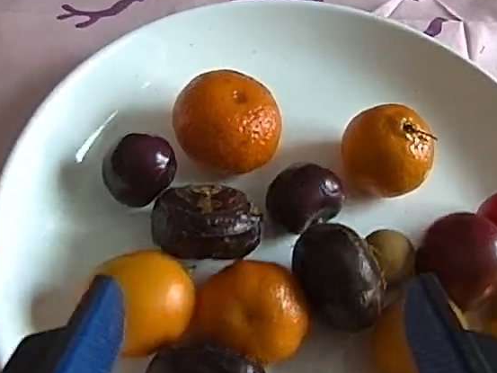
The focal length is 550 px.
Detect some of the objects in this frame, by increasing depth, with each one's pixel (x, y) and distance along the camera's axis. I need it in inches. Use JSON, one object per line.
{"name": "dark purple grape", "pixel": [140, 167], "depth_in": 8.1}
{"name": "dark purple grape", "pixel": [303, 194], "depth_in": 8.4}

